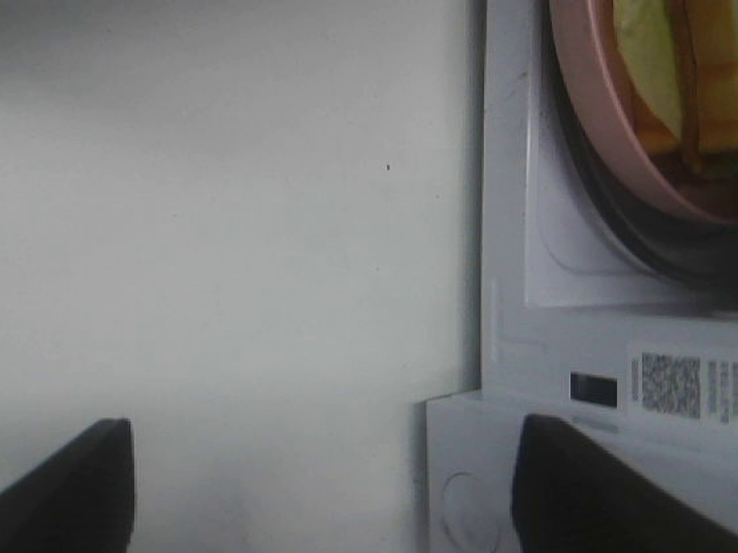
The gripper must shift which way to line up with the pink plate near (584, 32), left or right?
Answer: For the pink plate near (584, 32), it's right.
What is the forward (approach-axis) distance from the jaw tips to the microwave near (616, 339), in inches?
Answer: 4.1 in or so.
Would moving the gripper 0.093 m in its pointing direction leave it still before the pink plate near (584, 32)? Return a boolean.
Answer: True
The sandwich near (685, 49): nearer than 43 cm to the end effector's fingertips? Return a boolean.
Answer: True
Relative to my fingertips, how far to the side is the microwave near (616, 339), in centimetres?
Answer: Approximately 10.1 cm to the right.
